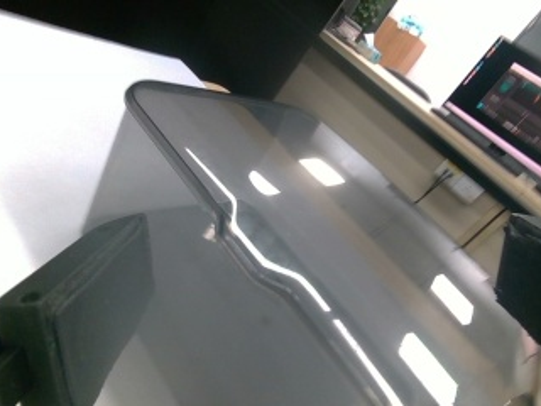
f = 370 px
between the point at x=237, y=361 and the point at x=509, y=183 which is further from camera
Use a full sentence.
For the point at x=237, y=361 versus the point at x=509, y=183, the deeper object is the point at x=509, y=183.
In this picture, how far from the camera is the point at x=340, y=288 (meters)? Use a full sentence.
Looking through the camera, the point at x=340, y=288 is about 0.140 m away.
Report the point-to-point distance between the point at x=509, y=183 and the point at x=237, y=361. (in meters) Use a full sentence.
The distance separating the point at x=509, y=183 and the point at x=237, y=361 is roughly 1.189 m.
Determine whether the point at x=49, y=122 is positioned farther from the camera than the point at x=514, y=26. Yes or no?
No.
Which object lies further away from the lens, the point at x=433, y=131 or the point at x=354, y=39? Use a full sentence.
Between the point at x=354, y=39 and the point at x=433, y=131, the one that lies farther from the camera is the point at x=354, y=39.
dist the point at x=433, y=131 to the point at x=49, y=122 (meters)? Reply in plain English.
Straight-line distance, the point at x=433, y=131 to the point at x=49, y=122: 0.946 m.
